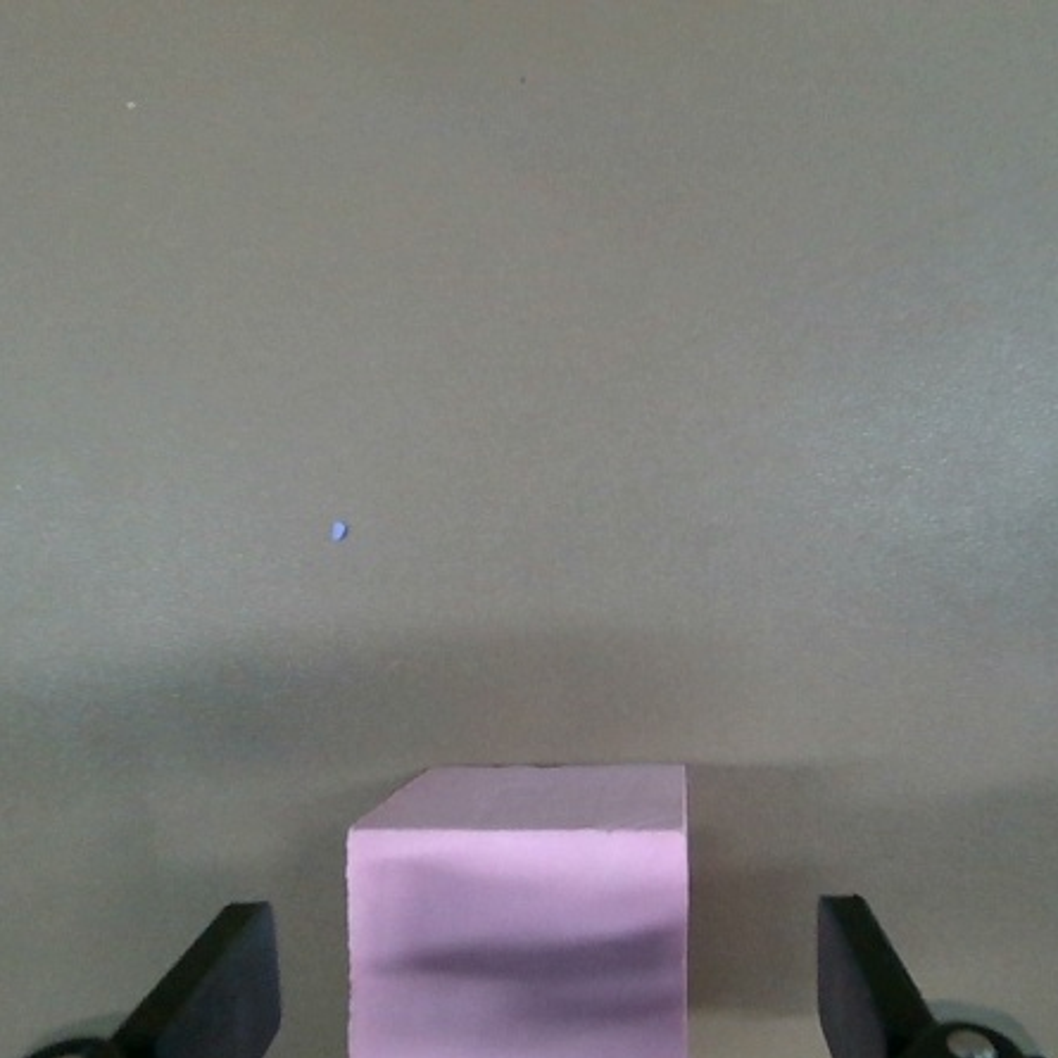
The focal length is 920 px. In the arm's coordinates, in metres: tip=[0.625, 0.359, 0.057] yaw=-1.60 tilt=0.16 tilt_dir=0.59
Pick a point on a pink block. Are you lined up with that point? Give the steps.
Pink block: at (517, 892)
Spot straight below the gripper: (550, 903)
Gap right in the image ~ -0.006 m
Gap up in the image ~ 0.002 m
Image right, in the arm's axes = (cos(yaw), sin(yaw)) = (cos(-1.60), sin(-1.60)) = (-0.029, -1.000)
Image up, in the arm's axes = (-sin(yaw), cos(yaw)) = (1.000, -0.029)
Move = gap right * image right + gap up * image up = -0.006 * (-0.029, -1.000) + 0.002 * (1.000, -0.029) = (0.002, 0.006) m
Target = tip + move = (0.625, 0.359) + (0.002, 0.006) = (0.627, 0.365) m
Length of the move = sqrt(0.002**2 + 0.006**2) = 0.006 m
Lined up (within 0.02 m)? 0.006 < 0.02, so yes
